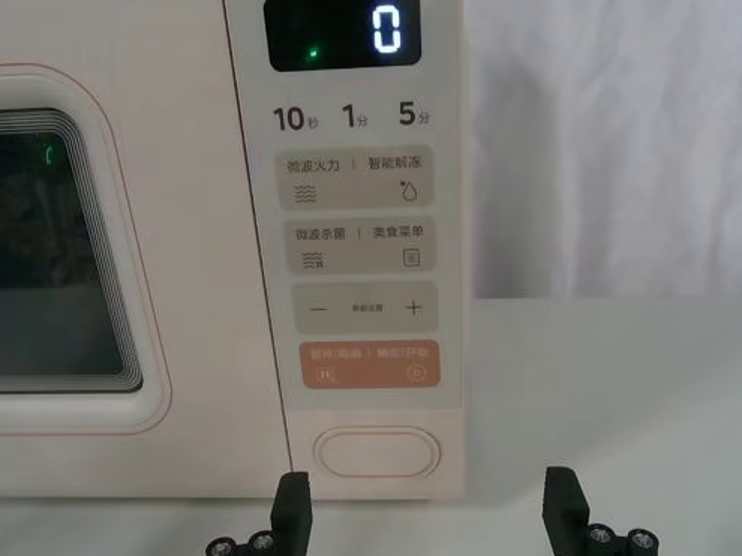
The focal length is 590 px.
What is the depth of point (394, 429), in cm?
26.4
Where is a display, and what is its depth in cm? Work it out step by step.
Location: (344, 33)
Opposite edges: (267, 34), (420, 26)
Span in pixels = √((420 - 267)² + (34 - 26)²) = 153 px
True span ≈ 5.2 cm
Depth = focal length × true span / span in pixels = 590 × 5.2 / 153 = 20.1 cm
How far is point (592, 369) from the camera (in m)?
0.404
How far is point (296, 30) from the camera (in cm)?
20.0
